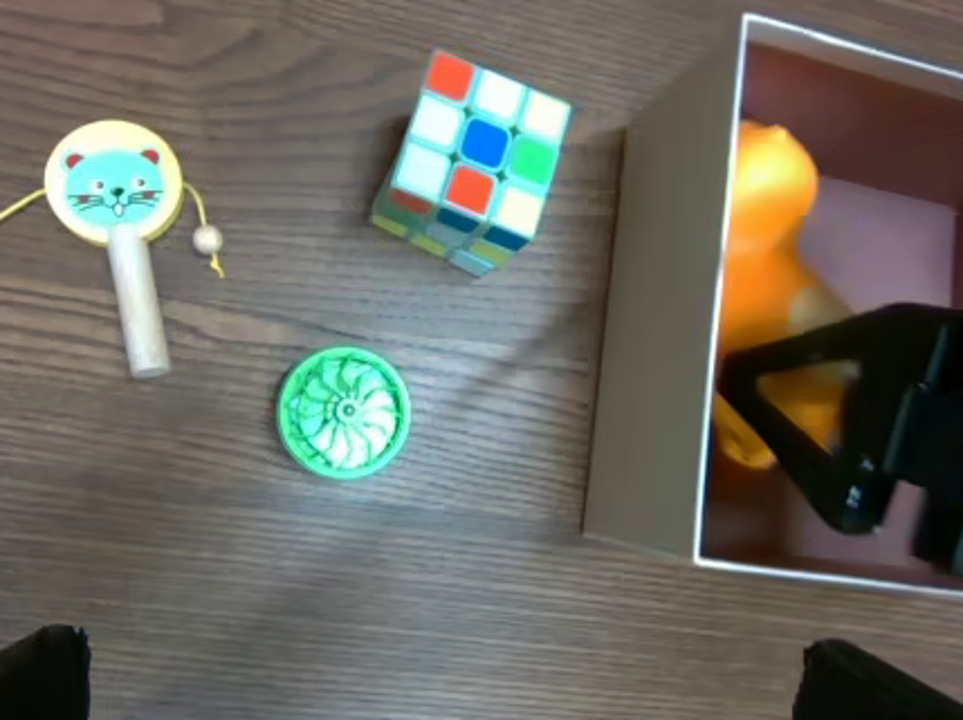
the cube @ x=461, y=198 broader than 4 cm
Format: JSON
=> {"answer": true}
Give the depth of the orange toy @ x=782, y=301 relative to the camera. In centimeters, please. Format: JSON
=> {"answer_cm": 28}
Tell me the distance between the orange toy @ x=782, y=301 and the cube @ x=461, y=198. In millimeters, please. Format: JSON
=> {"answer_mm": 132}
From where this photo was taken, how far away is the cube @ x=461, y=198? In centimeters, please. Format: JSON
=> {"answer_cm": 26}
